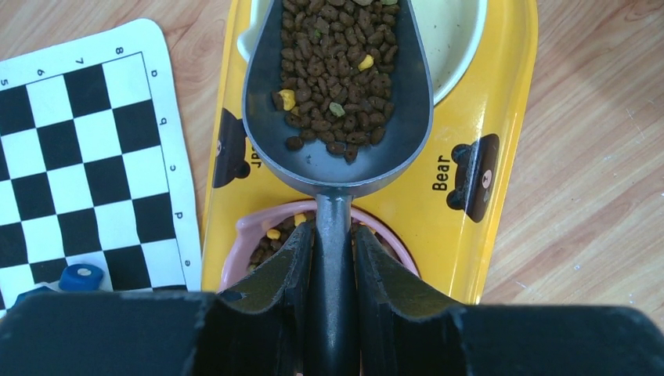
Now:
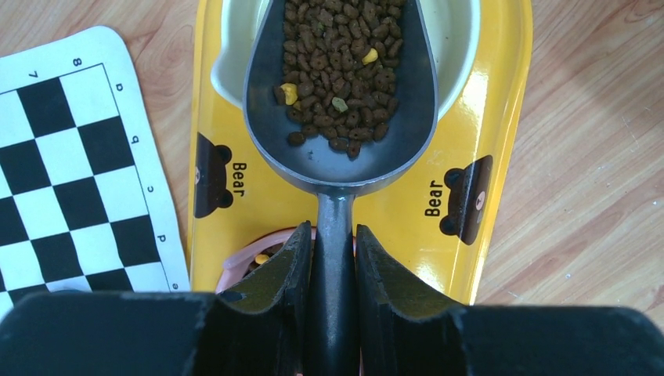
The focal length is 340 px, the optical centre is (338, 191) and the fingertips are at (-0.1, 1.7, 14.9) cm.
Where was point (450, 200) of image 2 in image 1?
[457, 175]
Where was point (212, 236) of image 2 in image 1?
[228, 205]
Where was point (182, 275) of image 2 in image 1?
[195, 252]
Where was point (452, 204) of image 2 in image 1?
[459, 179]
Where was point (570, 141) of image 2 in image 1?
[576, 131]
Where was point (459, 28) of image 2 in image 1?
[466, 18]
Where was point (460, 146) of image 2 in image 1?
[467, 124]
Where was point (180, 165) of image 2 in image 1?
[202, 146]
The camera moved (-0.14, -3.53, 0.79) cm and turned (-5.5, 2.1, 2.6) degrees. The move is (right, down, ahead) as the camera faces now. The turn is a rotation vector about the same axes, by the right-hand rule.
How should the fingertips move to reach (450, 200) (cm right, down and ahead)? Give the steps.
In image 1: (457, 175)
Lens distortion: small
Without the rotation = (457, 175) rotated by (5.5, -2.1, -2.6) degrees = (443, 137)
Shift in y = 137 - 200 = -63 px
Pixels from centre = 137 - 191 = -54 px
Depth = (focal length · move down - pixels from centre · move ahead) / shift = (340 · (-3.53) - (-54) · 0.79) / (-63) = (-1200.2 - (-42.66)) / (-63) = -1157.54 / (-63) = 18.4 cm
Right of the camera = (x - centre x) · depth / focal length = (450 - 338) · 18.4 / 340 = 6.1 cm
Down from the camera = (y - centre y) · depth / focal length = (200 - 191) · 18.4 / 340 = 0.5 cm
Offset = (right, down, depth) - fingertips = (6.1, 0.5, 18.4) - (-0.1, 1.7, 14.9) = (6.2, -1.2, 3.5) cm
Would the fingertips close on that exact spot? no
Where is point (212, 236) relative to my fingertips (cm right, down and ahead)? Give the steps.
In image 1: (228, 205)
Lens distortion: small
Without the rotation = (228, 205) rotated by (5.5, -2.1, -2.6) degrees = (214, 178)
Shift in y = 178 - 236 = -58 px
Pixels from centre = 178 - 191 = -13 px
Depth = (focal length · move down - pixels from centre · move ahead) / shift = (340 · (-3.53) - (-13) · 0.79) / (-58) = (-1200.2 - (-10.27)) / (-58) = -1189.93 / (-58) = 20.5 cm
Right of the camera = (x - centre x) · depth / focal length = (212 - 338) · 20.5 / 340 = -7.6 cm
Down from the camera = (y - centre y) · depth / focal length = (236 - 191) · 20.5 / 340 = 2.7 cm
Offset = (right, down, depth) - fingertips = (-7.6, 2.7, 20.5) - (-0.1, 1.7, 14.9) = (-7.5, 1.0, 5.6) cm
Would the fingertips close on that exact spot? no
